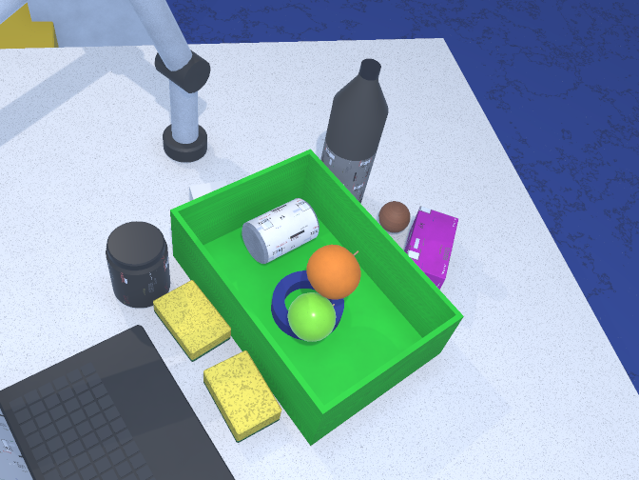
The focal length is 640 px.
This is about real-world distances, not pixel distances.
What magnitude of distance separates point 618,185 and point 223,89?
5.439 ft

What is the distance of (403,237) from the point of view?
1153 millimetres

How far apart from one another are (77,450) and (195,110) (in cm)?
56.9

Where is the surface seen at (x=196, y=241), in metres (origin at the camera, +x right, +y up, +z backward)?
(-0.177, -0.002, -0.940)

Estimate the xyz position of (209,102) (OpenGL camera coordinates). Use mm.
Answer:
(-217, 271, -1285)

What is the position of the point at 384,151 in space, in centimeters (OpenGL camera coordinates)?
(13.0, 17.5, -127.5)

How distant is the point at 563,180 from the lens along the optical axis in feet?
7.562

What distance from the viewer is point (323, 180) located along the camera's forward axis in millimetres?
1075

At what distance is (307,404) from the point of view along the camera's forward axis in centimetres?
84.2

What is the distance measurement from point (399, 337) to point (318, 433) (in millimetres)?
225

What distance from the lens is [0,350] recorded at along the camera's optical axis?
931mm

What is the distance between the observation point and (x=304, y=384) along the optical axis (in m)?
0.832

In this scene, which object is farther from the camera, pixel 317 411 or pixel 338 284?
pixel 338 284

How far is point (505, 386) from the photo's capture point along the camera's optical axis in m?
1.004

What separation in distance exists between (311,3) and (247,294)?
200.1 centimetres

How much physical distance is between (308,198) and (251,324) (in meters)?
0.328

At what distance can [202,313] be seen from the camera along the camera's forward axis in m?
0.972

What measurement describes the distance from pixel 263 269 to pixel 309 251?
0.283 feet

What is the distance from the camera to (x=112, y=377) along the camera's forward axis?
0.916m
